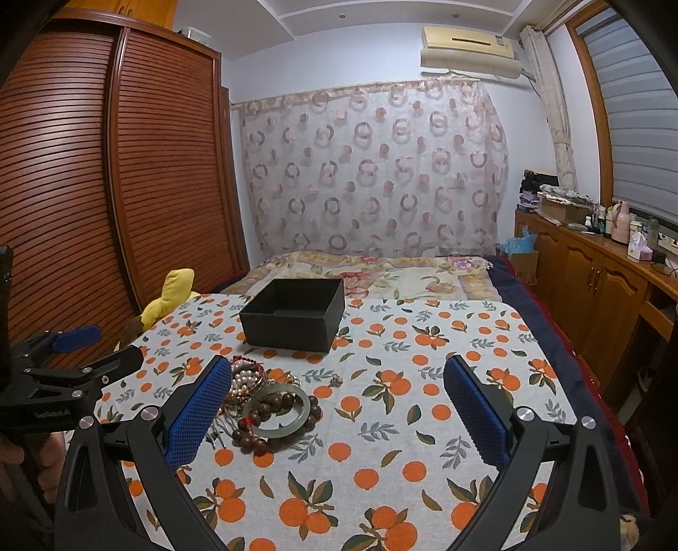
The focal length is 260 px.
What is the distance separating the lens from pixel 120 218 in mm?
669

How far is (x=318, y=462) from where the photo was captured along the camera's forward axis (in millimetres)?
196

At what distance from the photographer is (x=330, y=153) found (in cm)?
200.8

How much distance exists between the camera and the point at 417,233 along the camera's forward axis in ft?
6.99

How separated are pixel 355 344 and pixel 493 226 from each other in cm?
211.0

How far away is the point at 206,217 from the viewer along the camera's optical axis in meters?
1.18

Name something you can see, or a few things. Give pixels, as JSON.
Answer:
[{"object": "pale green bangle", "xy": [280, 409]}]

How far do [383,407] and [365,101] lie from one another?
88.83 inches

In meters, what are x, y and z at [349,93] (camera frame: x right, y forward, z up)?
(0.100, 1.759, 1.625)

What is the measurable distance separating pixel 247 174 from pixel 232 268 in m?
1.24

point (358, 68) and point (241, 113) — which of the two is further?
point (241, 113)

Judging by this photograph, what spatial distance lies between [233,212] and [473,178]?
6.010 ft

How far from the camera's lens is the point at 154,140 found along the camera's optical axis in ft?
2.49

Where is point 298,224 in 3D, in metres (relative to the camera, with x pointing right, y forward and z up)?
(-0.357, 2.306, 0.563)

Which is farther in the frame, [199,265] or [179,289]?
[199,265]

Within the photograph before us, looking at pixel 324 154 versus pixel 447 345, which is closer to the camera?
pixel 447 345

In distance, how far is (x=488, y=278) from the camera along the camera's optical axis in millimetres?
1145

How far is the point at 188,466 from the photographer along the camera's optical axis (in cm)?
18.0
